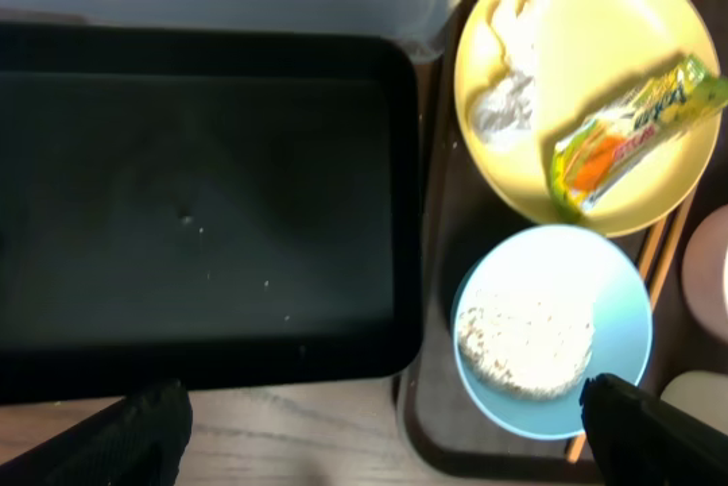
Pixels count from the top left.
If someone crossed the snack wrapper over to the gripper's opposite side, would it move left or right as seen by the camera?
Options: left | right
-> left
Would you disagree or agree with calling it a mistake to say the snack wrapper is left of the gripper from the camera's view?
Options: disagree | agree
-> agree
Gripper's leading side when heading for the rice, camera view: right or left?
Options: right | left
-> right
